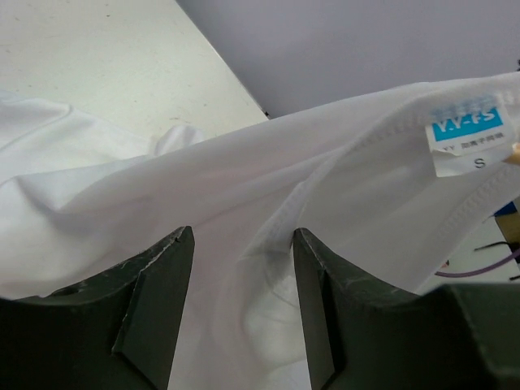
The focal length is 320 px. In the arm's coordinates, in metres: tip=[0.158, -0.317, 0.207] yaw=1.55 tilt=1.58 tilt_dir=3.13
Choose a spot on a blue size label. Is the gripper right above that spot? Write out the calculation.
Blue size label: at (472, 123)
Where the gripper would land: (75, 323)
Offset right in the picture ≈ 0.029 m
Offset up in the picture ≈ 0.021 m
Picture right, in the arm's axes = (cos(yaw), sin(yaw)) = (cos(1.55), sin(1.55)) = (0.021, 1.000)
Picture up, in the arm's axes = (-sin(yaw), cos(yaw)) = (-1.000, 0.021)
Move = offset right * picture right + offset up * picture up = 0.029 * (0.021, 1.000) + 0.021 * (-1.000, 0.021) = (-0.020, 0.029) m
New position = tip + move = (0.158, -0.317) + (-0.020, 0.029) = (0.138, -0.288) m
Length of the move = sqrt((-0.020)^2 + 0.029^2) = 0.035 m
Lined up (within 0.02 m)? 0.035 >= 0.02, so no
